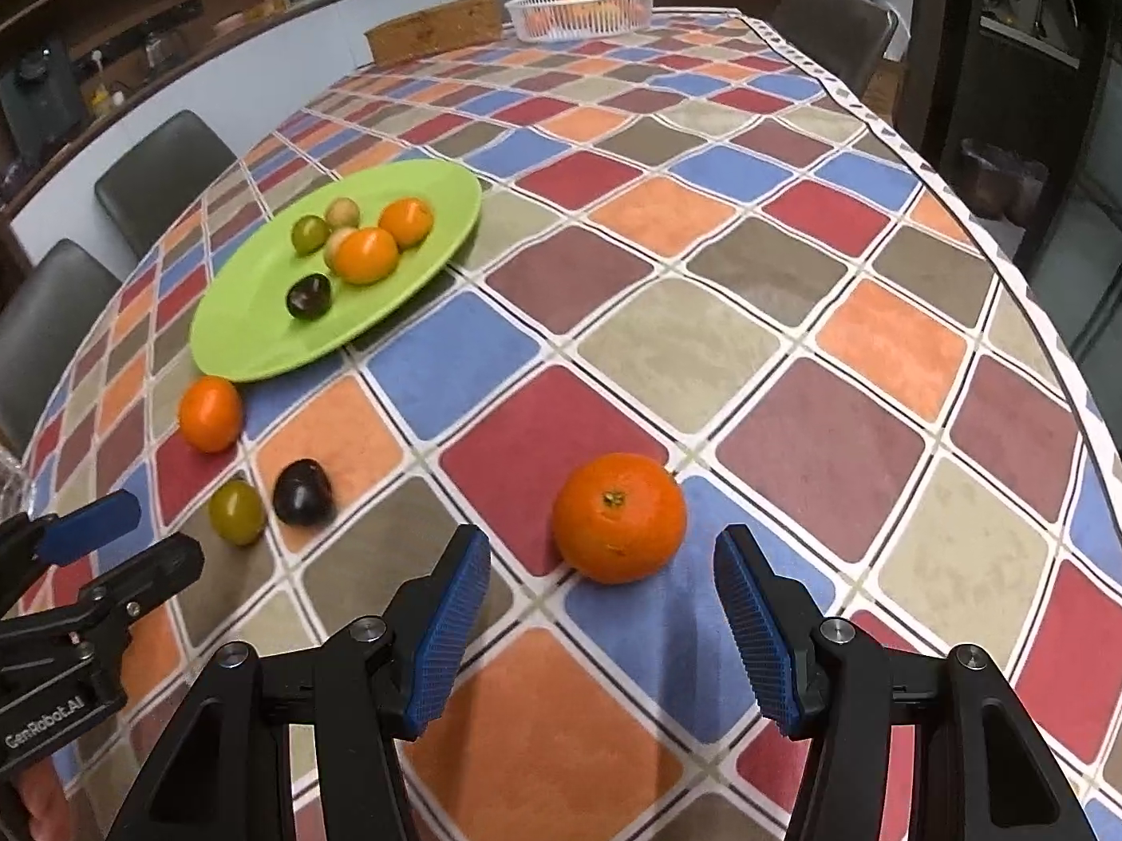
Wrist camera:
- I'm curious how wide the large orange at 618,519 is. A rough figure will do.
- Roughly 0.04 m
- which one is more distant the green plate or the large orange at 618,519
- The green plate
